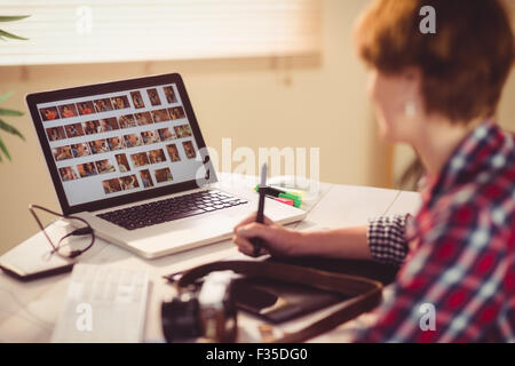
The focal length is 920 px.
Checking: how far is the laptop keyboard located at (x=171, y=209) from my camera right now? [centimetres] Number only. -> 157.3
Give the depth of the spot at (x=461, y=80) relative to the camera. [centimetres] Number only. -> 111.8
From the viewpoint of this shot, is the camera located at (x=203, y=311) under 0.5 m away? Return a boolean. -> False
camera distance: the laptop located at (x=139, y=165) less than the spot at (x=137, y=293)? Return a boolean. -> False
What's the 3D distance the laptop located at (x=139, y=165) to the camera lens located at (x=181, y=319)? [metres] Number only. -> 0.549
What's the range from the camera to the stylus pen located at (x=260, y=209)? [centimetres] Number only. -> 139.5
